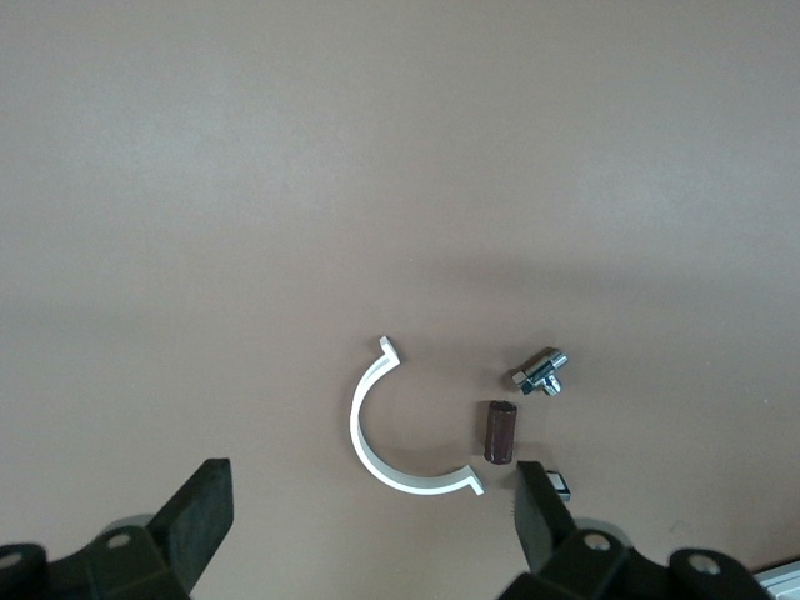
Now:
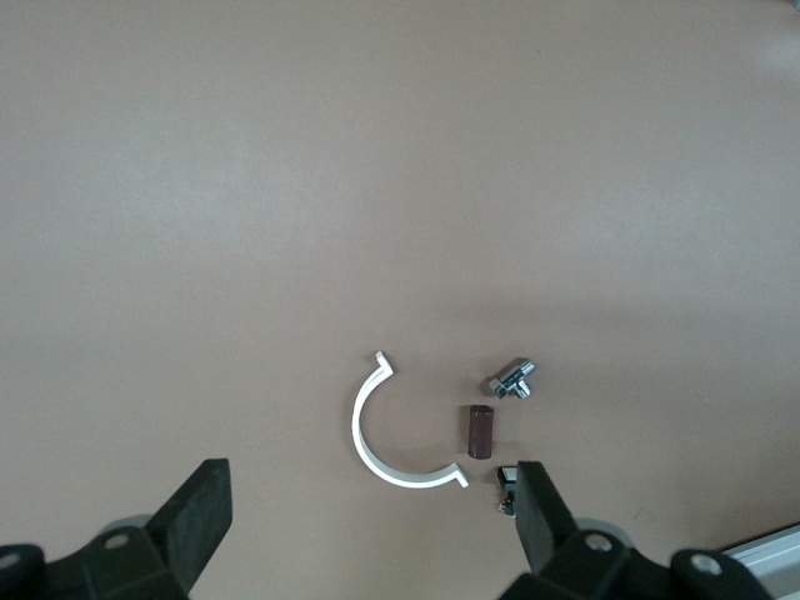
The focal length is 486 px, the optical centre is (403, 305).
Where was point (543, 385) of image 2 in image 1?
[575, 380]
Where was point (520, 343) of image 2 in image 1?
[550, 330]
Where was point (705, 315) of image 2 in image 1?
[772, 303]
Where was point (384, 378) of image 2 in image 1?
[389, 368]
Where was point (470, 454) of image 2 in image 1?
[487, 457]
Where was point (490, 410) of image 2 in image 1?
[513, 408]
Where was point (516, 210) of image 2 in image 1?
[555, 170]
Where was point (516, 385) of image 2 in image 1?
[545, 380]
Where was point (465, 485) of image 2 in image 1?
[480, 492]
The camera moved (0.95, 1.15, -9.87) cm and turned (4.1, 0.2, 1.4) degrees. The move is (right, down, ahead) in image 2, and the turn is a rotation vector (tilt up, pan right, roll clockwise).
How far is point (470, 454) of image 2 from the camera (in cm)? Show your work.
Same point in image 1: (487, 457)
Lens distortion: small
With the camera's turn undone = (487, 457) rotated by (-4.1, -0.2, -1.4) degrees = (492, 494)
Disparity in y = 494 - 454 = 40 px
Pixels from centre = 494 - 305 = 189 px
Depth = (focal length * move down - pixels from centre * move ahead) / disparity = (486 * 1.15 - 189 * (-9.87)) / 40 = (558.9 - (-1865.43)) / 40 = 2424.33 / 40 = 60.6 cm
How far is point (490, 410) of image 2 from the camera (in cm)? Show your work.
Same point in image 1: (513, 408)
Lens distortion: small
With the camera's turn undone = (513, 408) rotated by (-4.1, -0.2, -1.4) degrees = (516, 442)
Disparity in y = 442 - 410 = 32 px
Pixels from centre = 442 - 305 = 137 px
Depth = (focal length * move down - pixels from centre * move ahead) / disparity = (486 * 1.15 - 137 * (-9.87)) / 32 = (558.9 - (-1352.19)) / 32 = 1911.09 / 32 = 59.7 cm
